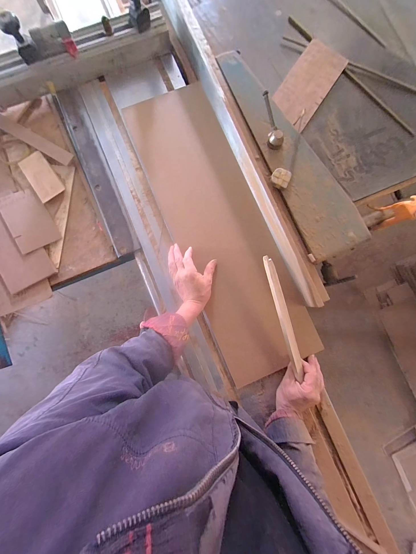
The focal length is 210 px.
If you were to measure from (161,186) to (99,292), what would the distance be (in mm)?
1051

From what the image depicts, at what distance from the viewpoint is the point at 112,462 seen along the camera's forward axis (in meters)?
0.161

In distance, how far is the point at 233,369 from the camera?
532 millimetres

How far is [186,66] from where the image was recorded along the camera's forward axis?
60.8cm

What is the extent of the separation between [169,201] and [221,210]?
14.5 cm

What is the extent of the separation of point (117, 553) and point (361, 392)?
1781 millimetres

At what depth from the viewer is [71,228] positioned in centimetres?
59.7

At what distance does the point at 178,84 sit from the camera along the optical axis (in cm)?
61.1

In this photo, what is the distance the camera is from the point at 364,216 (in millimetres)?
622

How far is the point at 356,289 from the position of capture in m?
1.371

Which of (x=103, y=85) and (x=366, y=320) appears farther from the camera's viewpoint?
(x=366, y=320)

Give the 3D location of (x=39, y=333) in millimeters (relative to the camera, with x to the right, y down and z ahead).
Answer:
(-1074, 361, 1340)

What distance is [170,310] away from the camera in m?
0.550

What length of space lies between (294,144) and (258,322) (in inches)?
18.17

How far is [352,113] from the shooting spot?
0.615m

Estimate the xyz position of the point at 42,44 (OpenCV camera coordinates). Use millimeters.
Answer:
(-401, -563, 508)

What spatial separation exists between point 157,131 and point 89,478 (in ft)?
2.277

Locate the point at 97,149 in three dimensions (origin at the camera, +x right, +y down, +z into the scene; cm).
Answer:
(-30.8, -35.6, 58.6)

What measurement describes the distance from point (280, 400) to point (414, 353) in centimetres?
144.9

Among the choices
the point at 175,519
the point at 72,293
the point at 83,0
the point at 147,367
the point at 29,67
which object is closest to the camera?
the point at 175,519

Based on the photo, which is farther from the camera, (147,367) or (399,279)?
(399,279)

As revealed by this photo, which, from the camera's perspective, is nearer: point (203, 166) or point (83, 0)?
point (203, 166)

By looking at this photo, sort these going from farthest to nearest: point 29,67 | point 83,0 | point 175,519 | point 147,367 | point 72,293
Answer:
point 72,293, point 83,0, point 29,67, point 147,367, point 175,519
